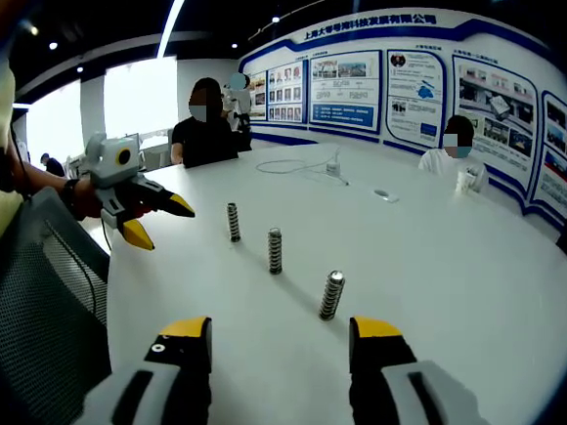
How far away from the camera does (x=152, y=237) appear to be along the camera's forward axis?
297mm

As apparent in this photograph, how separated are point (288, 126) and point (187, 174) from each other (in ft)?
10.014

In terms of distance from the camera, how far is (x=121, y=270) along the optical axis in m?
0.221

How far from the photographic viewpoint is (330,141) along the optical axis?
8.906 ft

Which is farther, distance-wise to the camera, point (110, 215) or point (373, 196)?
point (373, 196)

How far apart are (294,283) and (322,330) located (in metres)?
0.068

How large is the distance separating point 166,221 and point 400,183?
2.150ft

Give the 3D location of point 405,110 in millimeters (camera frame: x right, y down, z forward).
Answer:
(1276, -1086, 1698)

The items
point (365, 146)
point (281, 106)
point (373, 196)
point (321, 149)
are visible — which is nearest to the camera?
point (373, 196)

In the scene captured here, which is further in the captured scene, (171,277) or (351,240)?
(351,240)

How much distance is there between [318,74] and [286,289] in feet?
10.117

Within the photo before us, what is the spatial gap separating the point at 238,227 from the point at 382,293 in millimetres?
212

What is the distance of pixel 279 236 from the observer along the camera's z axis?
0.217 meters

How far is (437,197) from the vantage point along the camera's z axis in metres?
0.495

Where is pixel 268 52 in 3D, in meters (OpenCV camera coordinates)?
(-0.279, -3.104, 3.076)

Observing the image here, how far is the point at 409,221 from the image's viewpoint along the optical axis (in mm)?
361

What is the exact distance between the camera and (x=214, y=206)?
1.326 feet

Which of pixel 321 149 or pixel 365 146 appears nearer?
pixel 321 149

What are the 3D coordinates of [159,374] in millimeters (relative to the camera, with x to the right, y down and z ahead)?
(-44, 57, 46)

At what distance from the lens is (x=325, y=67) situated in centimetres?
230.3

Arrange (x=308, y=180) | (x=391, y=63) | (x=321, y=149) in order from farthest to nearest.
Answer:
(x=391, y=63), (x=321, y=149), (x=308, y=180)

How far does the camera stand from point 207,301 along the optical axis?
7.69 inches

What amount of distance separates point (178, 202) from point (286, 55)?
3669 mm
